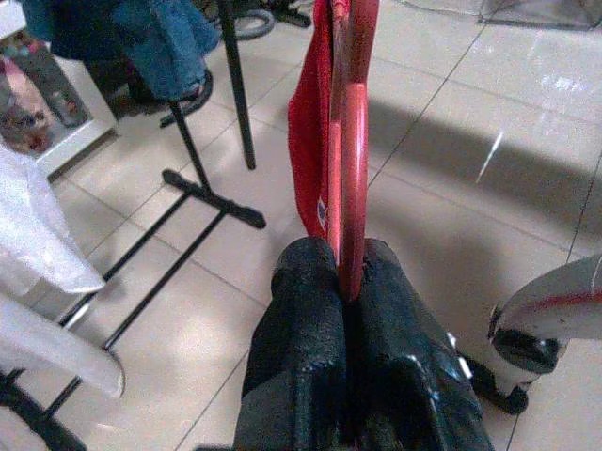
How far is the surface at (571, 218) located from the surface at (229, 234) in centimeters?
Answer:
93.6
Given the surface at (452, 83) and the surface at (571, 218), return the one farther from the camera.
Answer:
surface at (452, 83)
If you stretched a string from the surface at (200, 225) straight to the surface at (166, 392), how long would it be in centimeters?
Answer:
44.1
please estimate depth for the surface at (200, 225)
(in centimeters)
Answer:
107.6
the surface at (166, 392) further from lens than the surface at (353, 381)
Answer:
Yes
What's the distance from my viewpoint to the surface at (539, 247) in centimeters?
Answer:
98.8
